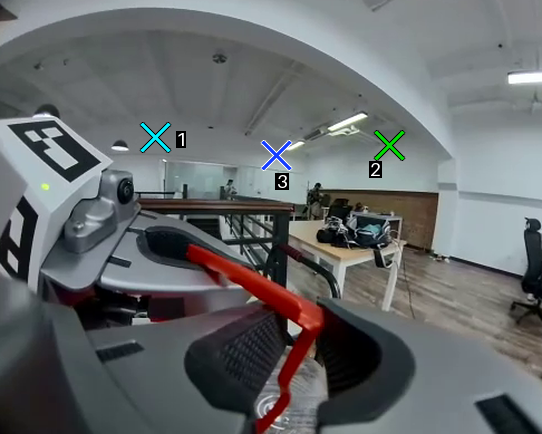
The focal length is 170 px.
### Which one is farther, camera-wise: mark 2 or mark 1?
Mark 1.

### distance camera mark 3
6.89 m.

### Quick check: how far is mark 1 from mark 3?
4.83 m.

